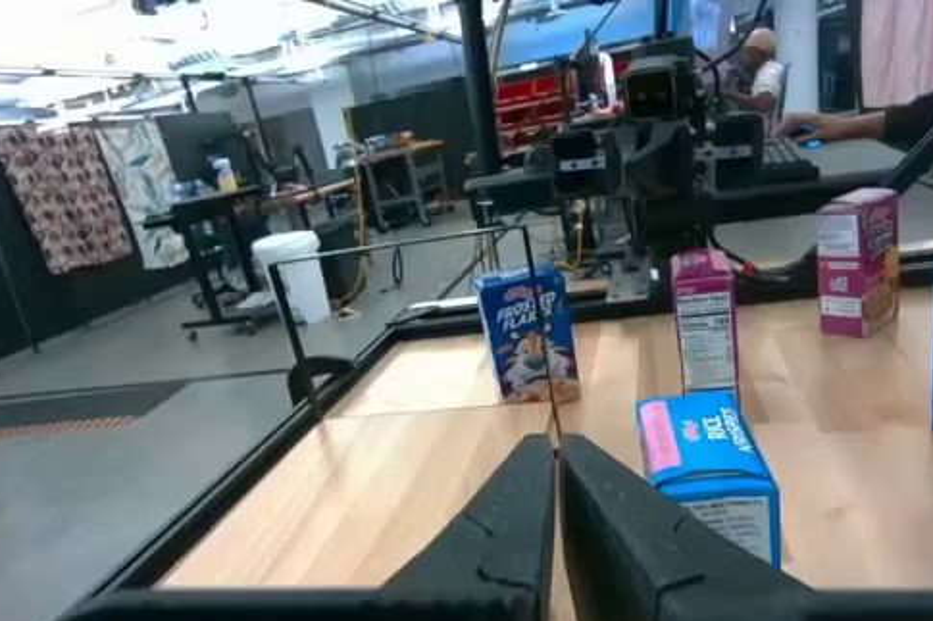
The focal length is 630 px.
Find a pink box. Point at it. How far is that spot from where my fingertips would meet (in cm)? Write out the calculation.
Where the fingertips would meet: pixel (555, 461), depth ≈ 11.0 cm
Pink box: pixel (705, 277), depth ≈ 43.4 cm
Forward = object depth - fingertip depth = 43.4 - 11.0 = 32.4 cm
Right of the fingertips ≈ 13.4 cm
Down from the fingertips ≈ -7.1 cm
Distance = sqrt(forward^2 + right^2 + down^2) = sqrt(32.4^2 + 13.4^2 + (-7.1)^2) = 35.8 cm
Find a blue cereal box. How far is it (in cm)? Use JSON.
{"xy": [708, 470], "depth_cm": 21.1}
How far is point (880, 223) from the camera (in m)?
0.562
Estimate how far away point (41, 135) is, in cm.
500.0
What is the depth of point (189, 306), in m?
5.501
